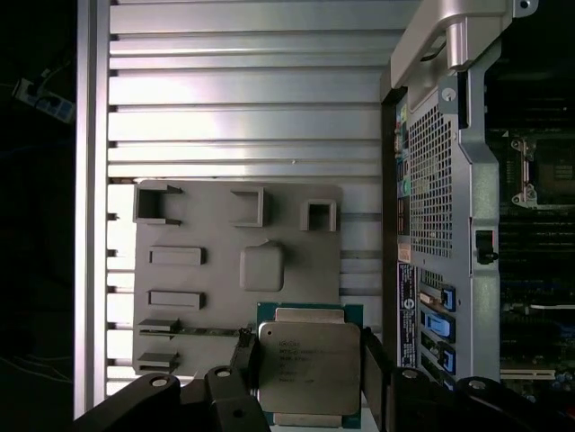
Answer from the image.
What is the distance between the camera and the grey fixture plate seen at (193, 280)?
14.8 inches
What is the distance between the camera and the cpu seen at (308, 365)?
5.9 inches
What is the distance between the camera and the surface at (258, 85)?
15.1 inches
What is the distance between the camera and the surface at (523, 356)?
13.7 inches
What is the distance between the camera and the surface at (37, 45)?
48.1 inches
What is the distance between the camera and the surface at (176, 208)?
15.0 inches
